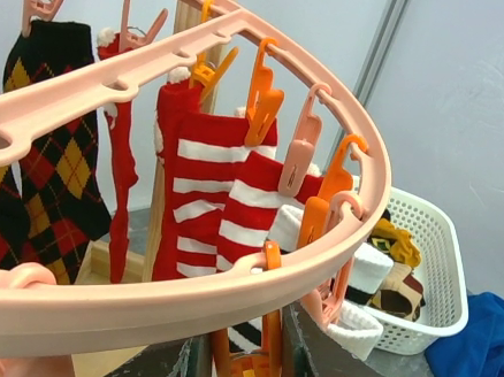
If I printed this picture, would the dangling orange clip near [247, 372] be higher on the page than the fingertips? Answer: No.
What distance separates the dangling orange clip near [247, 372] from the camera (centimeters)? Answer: 14.0 cm.
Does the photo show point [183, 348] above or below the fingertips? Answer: Below.
